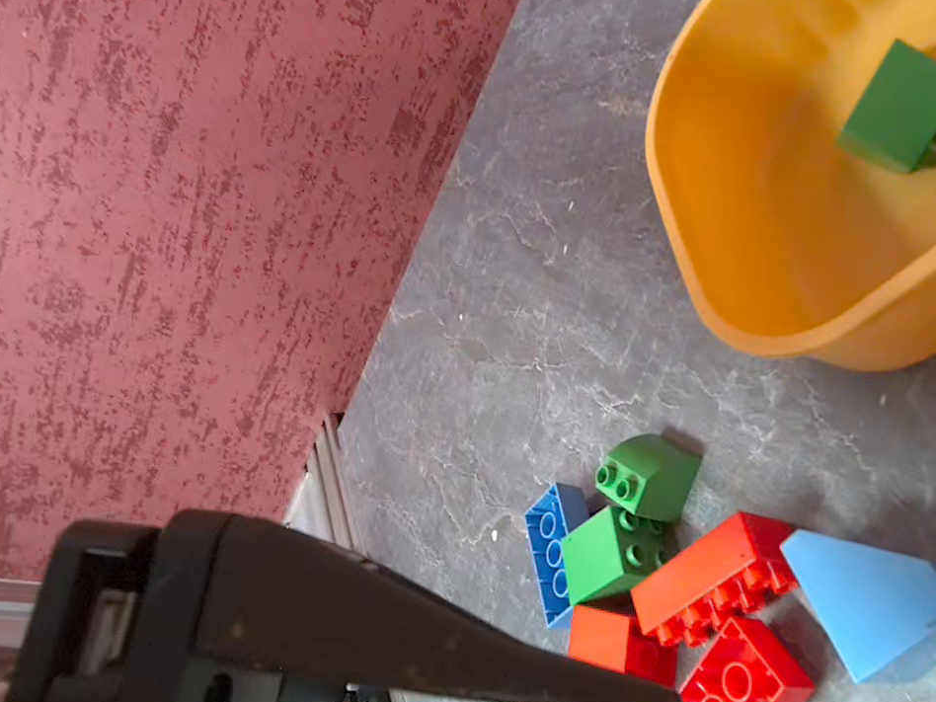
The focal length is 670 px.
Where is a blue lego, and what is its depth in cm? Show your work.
Position in the image: (904, 610)
Edges: (873, 678), (900, 554)
Apparent size = sqrt((900 - 873)**2 + (678 - 554)**2) = 127 px
True size ~ 3.5 cm
Depth = focal length * true size / apparent size = 670 * 3.5 / 127 = 18.5 cm
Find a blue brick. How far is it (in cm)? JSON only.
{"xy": [549, 532], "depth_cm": 36.0}
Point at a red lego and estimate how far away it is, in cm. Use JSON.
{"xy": [746, 689], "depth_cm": 24.8}
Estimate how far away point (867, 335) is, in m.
0.202
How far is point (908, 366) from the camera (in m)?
0.241
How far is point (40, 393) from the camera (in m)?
0.645
